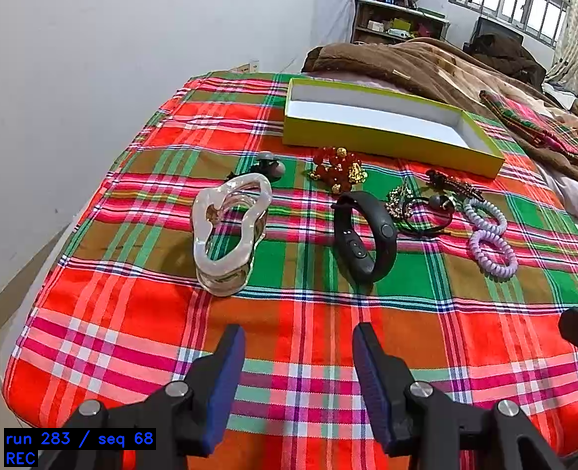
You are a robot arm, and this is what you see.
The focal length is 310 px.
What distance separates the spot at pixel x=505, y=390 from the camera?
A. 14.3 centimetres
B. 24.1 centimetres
A
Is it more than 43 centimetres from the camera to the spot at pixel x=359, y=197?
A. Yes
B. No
B
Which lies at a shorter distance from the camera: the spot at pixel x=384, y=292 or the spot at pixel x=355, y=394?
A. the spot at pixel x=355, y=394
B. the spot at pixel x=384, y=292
A
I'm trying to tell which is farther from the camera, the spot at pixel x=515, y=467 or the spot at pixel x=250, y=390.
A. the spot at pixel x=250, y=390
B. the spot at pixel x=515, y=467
A
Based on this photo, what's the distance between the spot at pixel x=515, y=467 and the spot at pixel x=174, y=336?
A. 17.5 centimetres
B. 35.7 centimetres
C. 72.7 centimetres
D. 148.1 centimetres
A
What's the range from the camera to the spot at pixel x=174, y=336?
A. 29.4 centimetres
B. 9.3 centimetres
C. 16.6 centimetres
C
